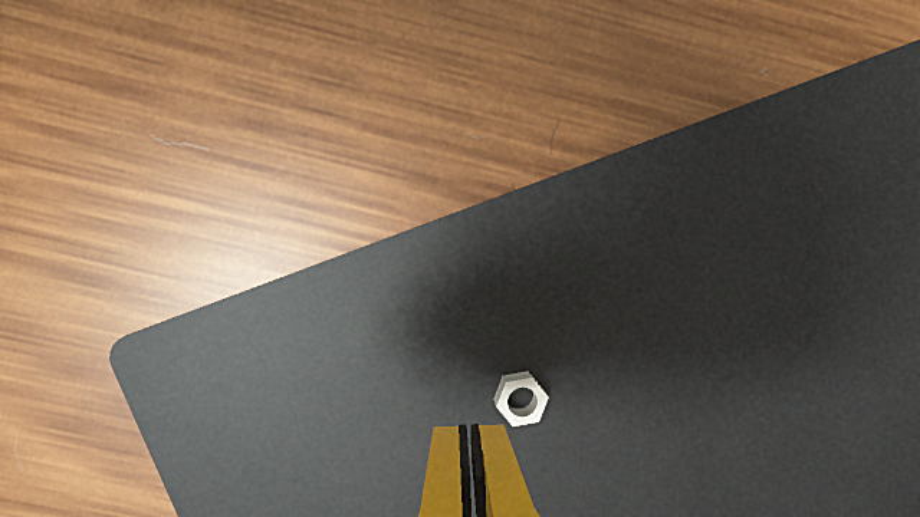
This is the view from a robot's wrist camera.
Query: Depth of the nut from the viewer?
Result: About 21.6 cm
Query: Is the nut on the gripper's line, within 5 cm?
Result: Yes
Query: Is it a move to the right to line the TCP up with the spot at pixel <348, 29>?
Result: No
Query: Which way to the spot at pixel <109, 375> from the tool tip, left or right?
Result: Left
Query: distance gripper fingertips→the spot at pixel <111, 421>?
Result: About 13.3 cm
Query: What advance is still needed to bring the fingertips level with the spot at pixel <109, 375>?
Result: About 4.8 cm
